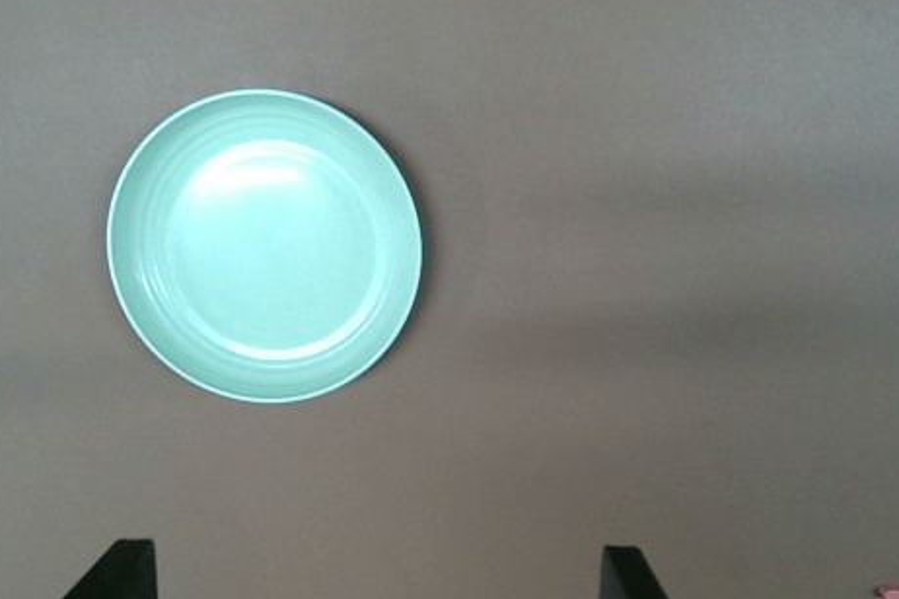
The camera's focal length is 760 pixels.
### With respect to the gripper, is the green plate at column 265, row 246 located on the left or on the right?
Left

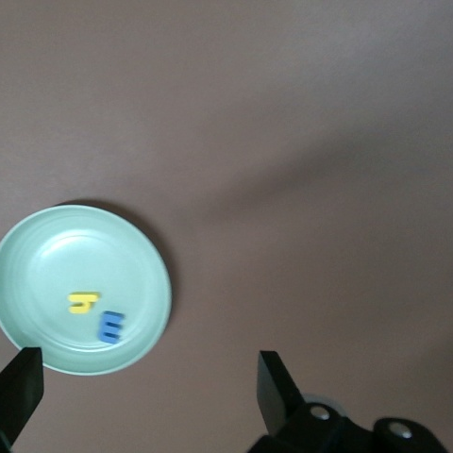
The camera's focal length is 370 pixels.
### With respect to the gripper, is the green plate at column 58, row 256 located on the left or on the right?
Left

